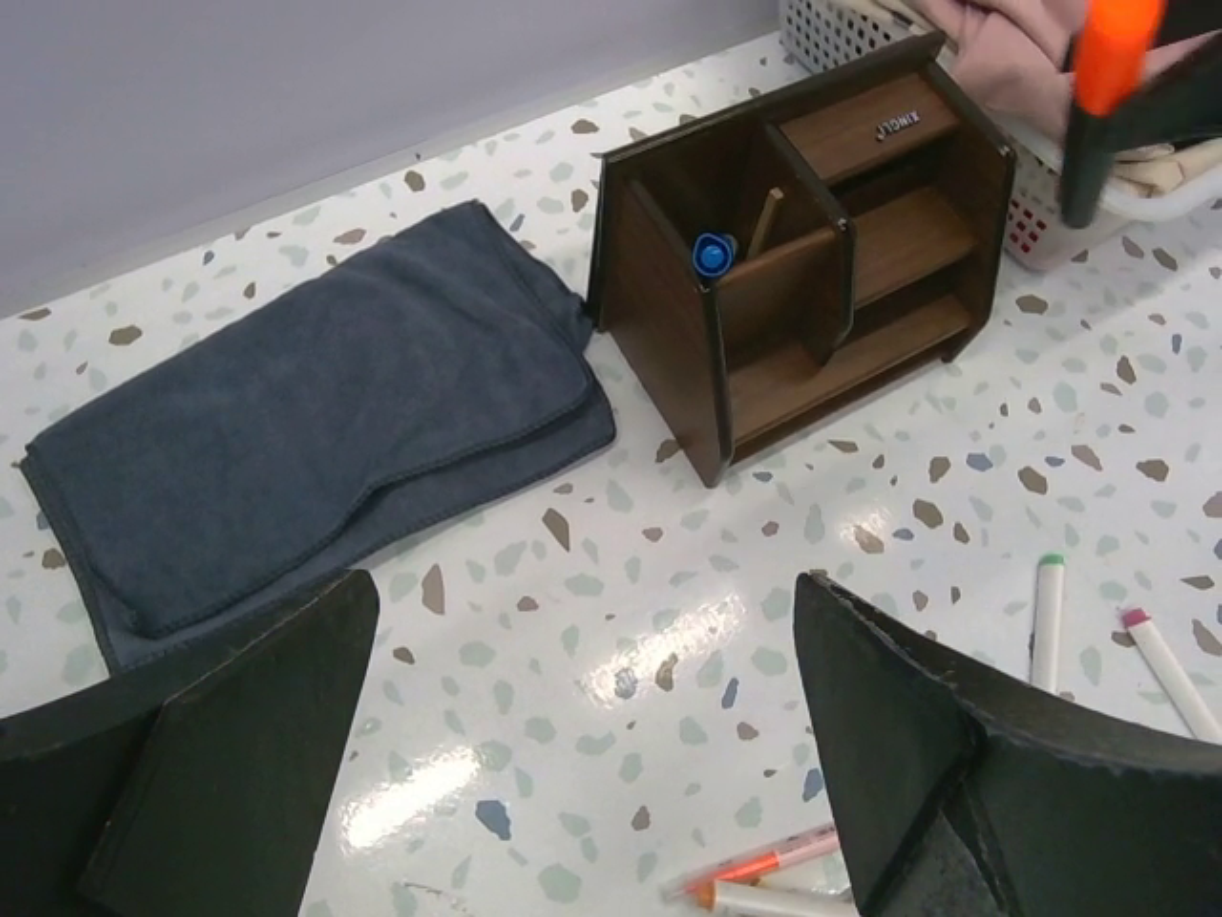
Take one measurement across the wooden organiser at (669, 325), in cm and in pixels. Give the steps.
Real span ~ 22.5 cm
Edge pixels: (616, 342), (1003, 138)
Span in pixels = sqrt((1003 - 616)**2 + (342 - 138)**2) = 437 px
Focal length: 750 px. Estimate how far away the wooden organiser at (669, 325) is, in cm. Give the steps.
Distance = focal length * real span / span in pixels = 750 * 22.5 / 437 = 38.6 cm
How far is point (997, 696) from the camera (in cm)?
8.6
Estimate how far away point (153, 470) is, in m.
0.40
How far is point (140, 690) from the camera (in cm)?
8.5
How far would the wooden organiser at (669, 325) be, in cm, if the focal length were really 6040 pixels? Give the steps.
Distance = focal length * real span / span in pixels = 6040 * 22.5 / 437 = 311.0 cm
